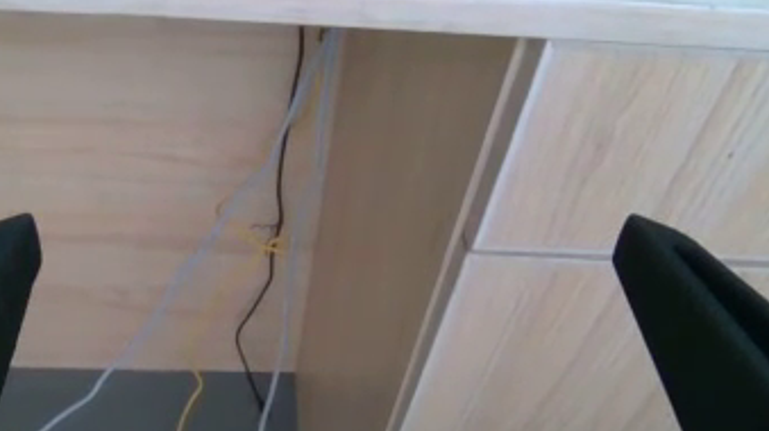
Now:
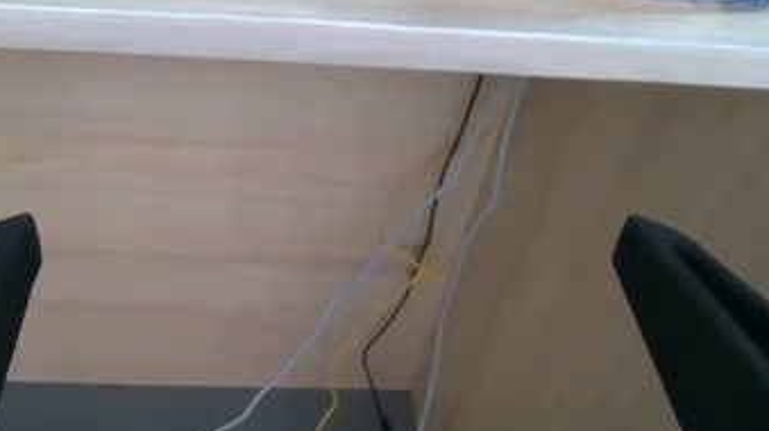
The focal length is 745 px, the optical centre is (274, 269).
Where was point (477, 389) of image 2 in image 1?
[316, 365]
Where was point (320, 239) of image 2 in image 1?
[173, 218]
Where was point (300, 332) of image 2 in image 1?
[172, 313]
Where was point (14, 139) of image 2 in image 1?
out of view
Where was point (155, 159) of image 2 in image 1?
out of view
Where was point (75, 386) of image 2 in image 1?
out of view
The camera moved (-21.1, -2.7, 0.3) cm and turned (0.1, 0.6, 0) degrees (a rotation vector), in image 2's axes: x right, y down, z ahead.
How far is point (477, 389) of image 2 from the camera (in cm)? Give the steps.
Same point in image 1: (316, 365)
Lens distortion: small
Without the rotation = (316, 365) rotated by (-0.1, -0.6, 0) degrees = (308, 366)
Parallax in x = 308 − 477 = -169 px
Pixels from centre = 308 − 274 = 34 px
Depth = (focal length × move right − pixels from centre × move ahead) ÷ parallax = (745 × (-21.1) − 34 × 0.3) ÷ (-169) = (-15719.5 − 10.2) ÷ (-169) = -15729.7 ÷ (-169) = 93.1 cm
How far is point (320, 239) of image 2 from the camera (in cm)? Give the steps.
Same point in image 1: (173, 218)
Lens distortion: small
Without the rotation = (173, 218) rotated by (-0.1, -0.6, 0) degrees = (165, 219)
Parallax in x = 165 − 320 = -155 px
Pixels from centre = 165 − 274 = -109 px
Depth = (focal length × move right − pixels from centre × move ahead) ÷ parallax = (745 × (-21.1) − (-109) × 0.3) ÷ (-155) = (-15719.5 − (-32.7)) ÷ (-155) = -15686.8 ÷ (-155) = 101.2 cm
